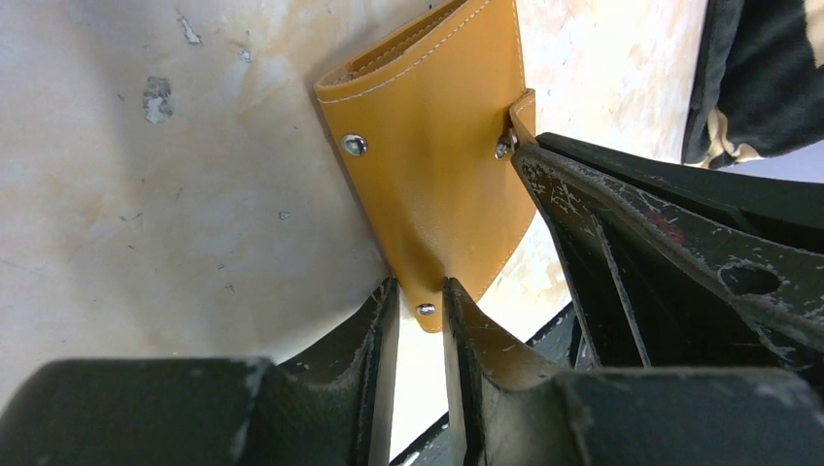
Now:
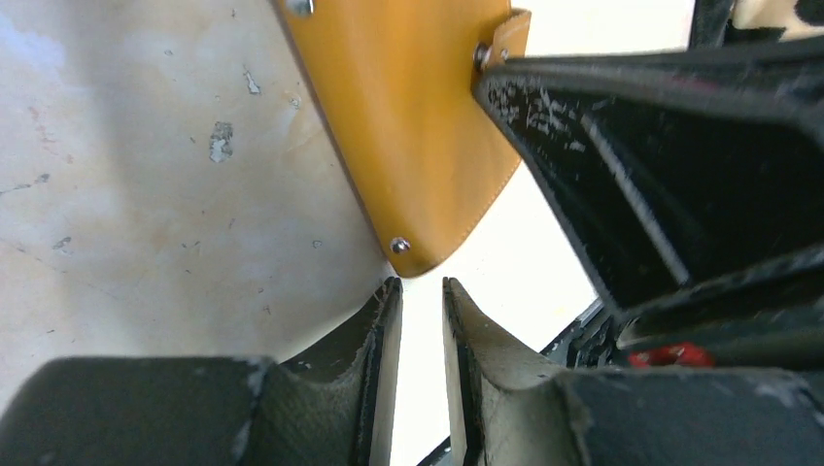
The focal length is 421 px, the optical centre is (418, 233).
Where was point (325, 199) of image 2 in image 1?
[290, 166]
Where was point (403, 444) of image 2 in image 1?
[397, 423]
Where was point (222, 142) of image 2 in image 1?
[158, 100]
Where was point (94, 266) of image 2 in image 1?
[11, 242]
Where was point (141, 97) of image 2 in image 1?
[47, 44]
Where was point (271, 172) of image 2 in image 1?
[223, 135]
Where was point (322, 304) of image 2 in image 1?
[294, 280]
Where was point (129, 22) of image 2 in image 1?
out of view
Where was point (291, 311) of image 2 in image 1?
[259, 288]
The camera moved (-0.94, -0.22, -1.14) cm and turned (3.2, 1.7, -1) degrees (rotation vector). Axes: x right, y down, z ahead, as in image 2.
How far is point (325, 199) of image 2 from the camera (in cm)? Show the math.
In image 1: (290, 166)
Lens distortion: small
Corrected for the turn = (290, 166) rotated by (-3.2, -1.7, 1) degrees = (278, 187)
Shift in x = 278 - 325 = -47 px
Pixels from centre = 278 - 418 = -140 px
Depth = (focal length * move right - pixels from centre * move ahead) / shift = (421 * (-0.94) - (-140) * (-1.14)) / (-47) = (-395.74 - 159.6) / (-47) = -555.34 / (-47) = 11.8 cm
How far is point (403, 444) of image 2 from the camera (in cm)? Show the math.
In image 1: (397, 423)
Lens distortion: small
Corrected for the turn = (397, 423) rotated by (-3.2, -1.7, 1) degrees = (380, 452)
Shift in x = 380 - 403 = -23 px
Pixels from centre = 380 - 418 = -38 px
Depth = (focal length * move right - pixels from centre * move ahead) / shift = (421 * (-0.94) - (-38) * (-1.14)) / (-23) = (-395.74 - 43.32) / (-23) = -439.06 / (-23) = 19.1 cm
